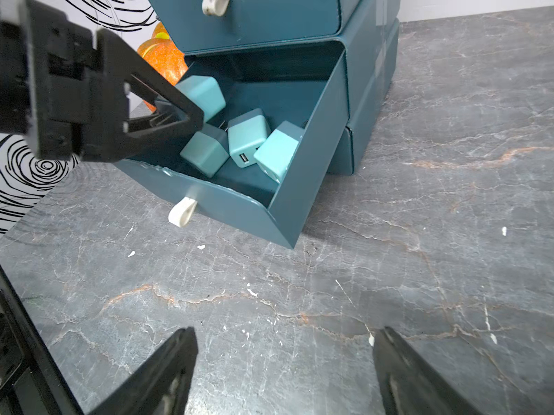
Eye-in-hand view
Straight-line range from the fingertips to the top drawer at (255, 20): 0.22m.
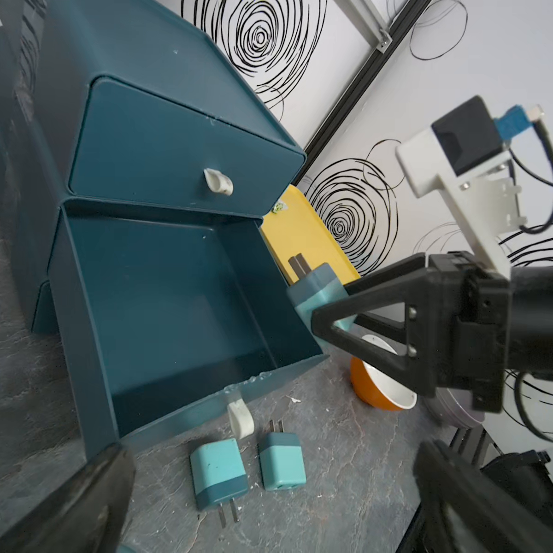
Straight-line range from the fingertips to the drawer at (182, 329): 0.20m.
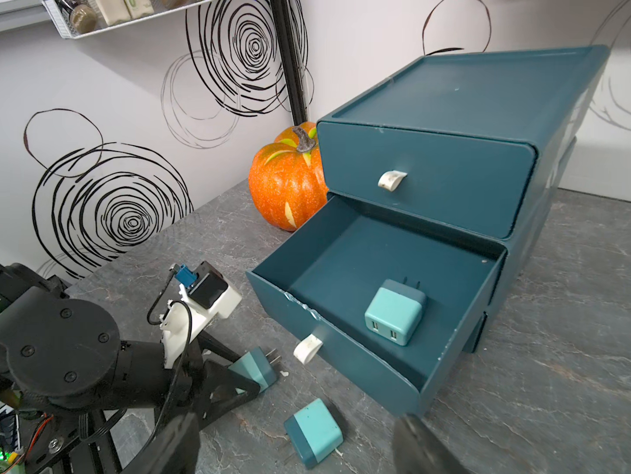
Straight-line range from the fingertips to the top drawer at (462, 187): 0.21m.
